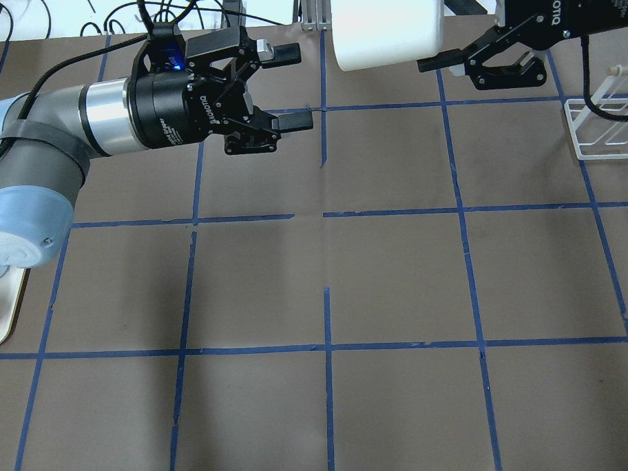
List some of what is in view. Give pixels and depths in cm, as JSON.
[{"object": "black power adapter", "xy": [458, 1], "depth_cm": 115.7}]
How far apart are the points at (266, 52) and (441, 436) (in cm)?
60.0
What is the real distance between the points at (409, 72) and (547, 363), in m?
0.614
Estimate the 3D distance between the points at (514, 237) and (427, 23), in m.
0.559
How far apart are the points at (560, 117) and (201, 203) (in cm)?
71.6
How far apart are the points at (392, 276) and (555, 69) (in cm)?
56.8
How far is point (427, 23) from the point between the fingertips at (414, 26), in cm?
2.1
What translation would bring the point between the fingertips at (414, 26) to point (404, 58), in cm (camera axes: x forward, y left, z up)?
0.3, 0.8, -2.6
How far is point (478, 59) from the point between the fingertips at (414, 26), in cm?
6.1
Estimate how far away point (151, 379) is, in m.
0.778
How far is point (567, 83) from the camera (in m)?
0.977
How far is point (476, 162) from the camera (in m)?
0.912
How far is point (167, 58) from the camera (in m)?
0.522
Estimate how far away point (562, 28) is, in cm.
38.7
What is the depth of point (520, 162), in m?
0.904
